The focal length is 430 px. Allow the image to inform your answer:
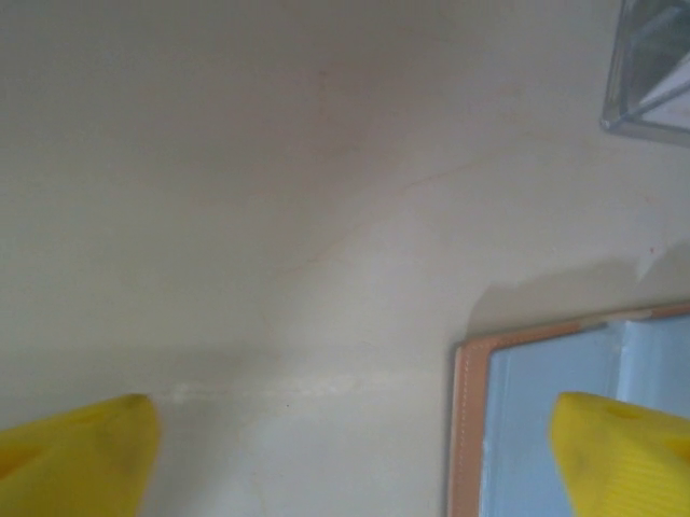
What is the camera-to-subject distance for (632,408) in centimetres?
8.0

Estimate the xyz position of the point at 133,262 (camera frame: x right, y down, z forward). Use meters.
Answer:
(-0.061, 0.001, 0.122)

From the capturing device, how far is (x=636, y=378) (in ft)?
0.605

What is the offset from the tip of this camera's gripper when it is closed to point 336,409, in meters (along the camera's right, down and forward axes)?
(-0.005, 0.020, 0.058)

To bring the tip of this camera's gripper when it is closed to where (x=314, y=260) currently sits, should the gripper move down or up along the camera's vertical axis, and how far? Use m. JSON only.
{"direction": "up", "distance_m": 0.034}

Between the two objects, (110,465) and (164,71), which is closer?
(110,465)

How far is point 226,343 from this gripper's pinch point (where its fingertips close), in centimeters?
5.8

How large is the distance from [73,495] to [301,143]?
10.1 cm

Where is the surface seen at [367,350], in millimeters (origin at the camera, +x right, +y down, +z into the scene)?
(8, 33, 151)

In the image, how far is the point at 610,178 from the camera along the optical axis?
172 mm

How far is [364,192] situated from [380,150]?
0.015 meters

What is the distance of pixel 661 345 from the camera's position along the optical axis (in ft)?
0.612

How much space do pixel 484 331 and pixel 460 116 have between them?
81 mm

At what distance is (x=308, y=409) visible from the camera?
148mm

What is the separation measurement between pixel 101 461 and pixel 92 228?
67 millimetres

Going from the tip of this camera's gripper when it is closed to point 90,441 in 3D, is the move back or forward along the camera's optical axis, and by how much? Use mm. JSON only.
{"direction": "back", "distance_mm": 21}

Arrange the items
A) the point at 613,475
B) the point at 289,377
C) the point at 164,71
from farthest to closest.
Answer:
the point at 289,377, the point at 164,71, the point at 613,475

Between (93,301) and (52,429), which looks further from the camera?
(93,301)

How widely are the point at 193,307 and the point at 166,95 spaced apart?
62 millimetres

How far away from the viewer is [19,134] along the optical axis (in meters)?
0.108

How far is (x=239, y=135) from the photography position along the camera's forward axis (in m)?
0.125

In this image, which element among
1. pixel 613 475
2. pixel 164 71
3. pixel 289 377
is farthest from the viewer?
pixel 289 377

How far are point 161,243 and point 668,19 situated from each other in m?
0.192

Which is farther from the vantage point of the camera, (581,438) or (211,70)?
(211,70)

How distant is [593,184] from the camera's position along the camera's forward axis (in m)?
0.170

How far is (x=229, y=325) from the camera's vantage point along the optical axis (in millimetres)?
134

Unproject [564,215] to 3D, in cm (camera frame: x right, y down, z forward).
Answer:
(8.7, -1.7, 16.8)
